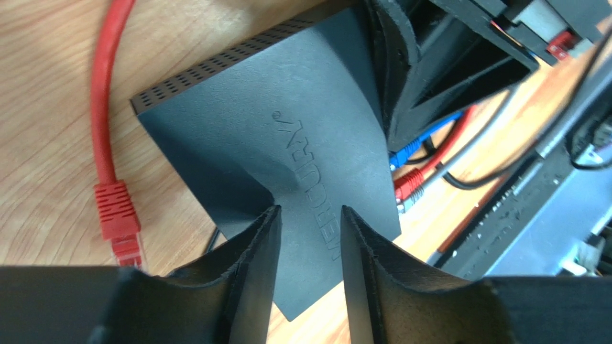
From the camera's point of view, how much farther is the point at <260, 44> than the point at <262, 263>?
About 2.3 centimetres.
From the camera's point of view, how much farther is the point at <511, 255> than the point at <453, 110>?
About 30.2 centimetres.
From the camera's point of view, how much farther is the point at <586, 136> than the point at <132, 80>?
About 27.7 centimetres.
I'd like to know the distance between the point at <453, 110> and the point at <262, 263>.
Somewhere around 12.4 centimetres.
What distance separates the point at <476, 263> from the camera?
Estimated at 39.8 centimetres.
Calculate the distance from the point at <132, 80> to the point at <586, 136>.
I get 50.9 centimetres.
